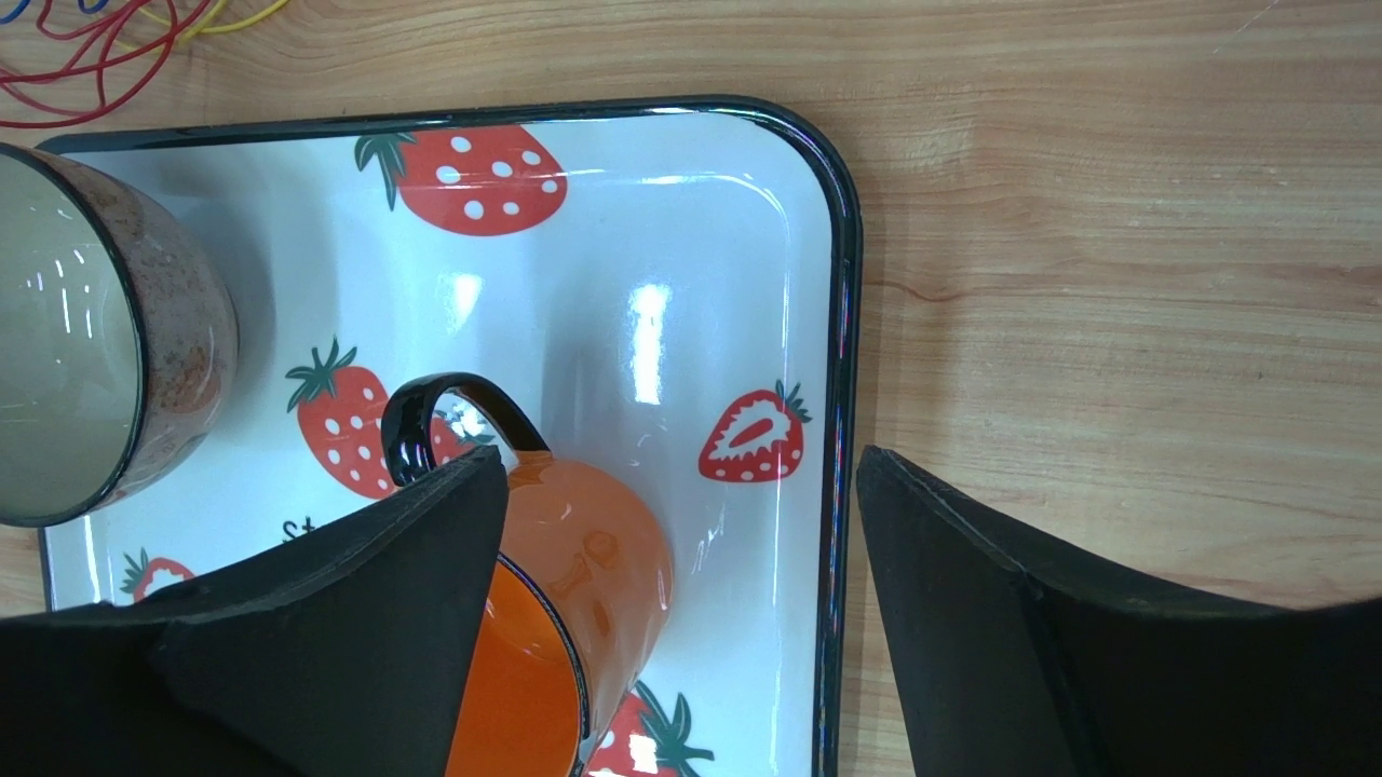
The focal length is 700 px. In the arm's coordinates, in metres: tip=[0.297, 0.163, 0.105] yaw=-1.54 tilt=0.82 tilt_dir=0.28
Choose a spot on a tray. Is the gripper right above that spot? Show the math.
Tray: at (649, 244)
Where the gripper would land: (749, 413)
Offset right in the image ≈ -0.033 m
Offset up in the image ≈ 0.057 m
Image right, in the arm's axes = (cos(yaw), sin(yaw)) = (cos(-1.54), sin(-1.54)) = (0.031, -1.000)
Image up, in the arm's axes = (-sin(yaw), cos(yaw)) = (1.000, 0.031)
Move = offset right × image right + offset up × image up = -0.033 × (0.031, -1.000) + 0.057 × (1.000, 0.031) = (0.056, 0.035) m
Goal = tip + move = (0.297, 0.163) + (0.056, 0.035) = (0.353, 0.198) m
Distance to move = √(0.056² + 0.035²) = 0.066 m
Lined up (within 0.02 m)? 0.066 ≥ 0.02, so no
